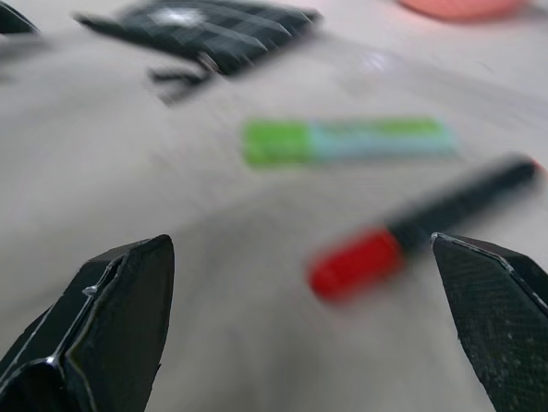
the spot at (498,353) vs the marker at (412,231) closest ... the spot at (498,353)
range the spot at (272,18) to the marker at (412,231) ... 0.266 m
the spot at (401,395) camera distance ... 0.099 m
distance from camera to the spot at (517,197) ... 0.168 m
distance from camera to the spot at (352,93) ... 0.249 m
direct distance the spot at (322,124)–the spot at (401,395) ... 0.135 m
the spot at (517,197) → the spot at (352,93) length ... 0.123 m
